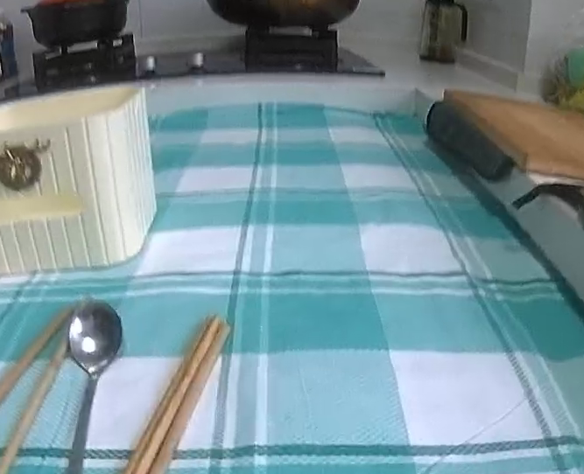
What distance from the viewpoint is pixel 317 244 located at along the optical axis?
0.44 metres

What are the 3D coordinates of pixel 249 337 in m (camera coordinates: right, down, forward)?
(-0.027, 0.062, 0.329)

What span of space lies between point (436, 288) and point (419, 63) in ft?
3.02

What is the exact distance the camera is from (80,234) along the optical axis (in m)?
0.40

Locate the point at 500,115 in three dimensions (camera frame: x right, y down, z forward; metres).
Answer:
(0.241, -0.154, 0.595)

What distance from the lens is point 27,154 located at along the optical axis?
1.193ft

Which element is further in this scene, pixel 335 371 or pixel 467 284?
pixel 467 284

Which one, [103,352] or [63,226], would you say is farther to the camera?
[63,226]

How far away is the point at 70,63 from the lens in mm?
1022

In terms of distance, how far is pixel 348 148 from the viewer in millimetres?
695

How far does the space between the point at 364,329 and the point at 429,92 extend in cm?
58.4

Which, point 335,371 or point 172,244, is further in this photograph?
point 172,244

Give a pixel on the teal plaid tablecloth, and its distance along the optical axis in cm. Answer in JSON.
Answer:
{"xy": [332, 393], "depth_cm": 28.3}

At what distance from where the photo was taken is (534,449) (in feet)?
0.79

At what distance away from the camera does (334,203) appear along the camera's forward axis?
0.52 meters

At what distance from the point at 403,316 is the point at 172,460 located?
0.600ft

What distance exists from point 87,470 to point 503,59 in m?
1.05

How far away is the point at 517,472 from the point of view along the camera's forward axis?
0.752ft
